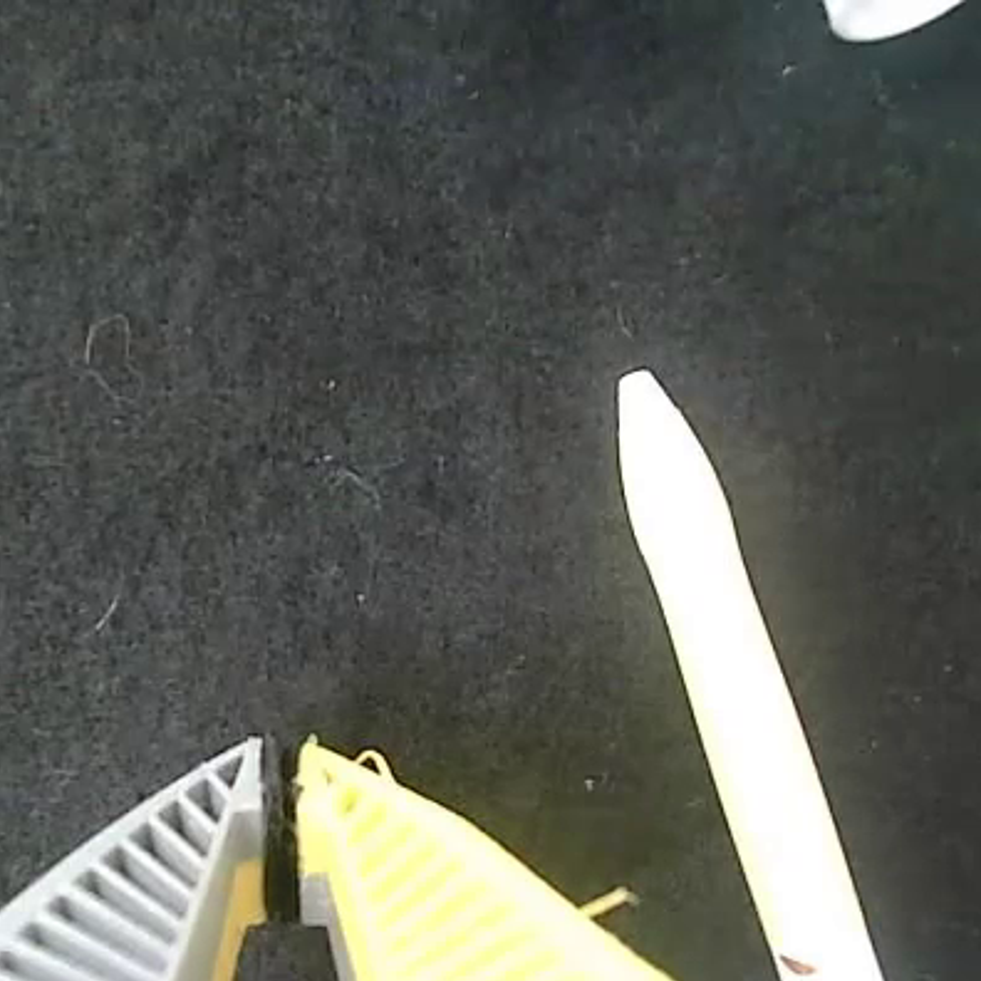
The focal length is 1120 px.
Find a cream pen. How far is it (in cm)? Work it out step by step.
Position in the image: (749, 719)
Edge pixels: (722, 803), (816, 771)
Span in the image = √((816 − 722)² + (803 − 771)²) = 99 px
Actual span ≈ 1.3 cm
Depth = focal length × actual span / span in the image = 1120 × 1.3 / 99 = 14.7 cm
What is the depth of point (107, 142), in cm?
18.4
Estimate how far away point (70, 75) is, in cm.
18.6
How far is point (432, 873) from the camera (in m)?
0.109
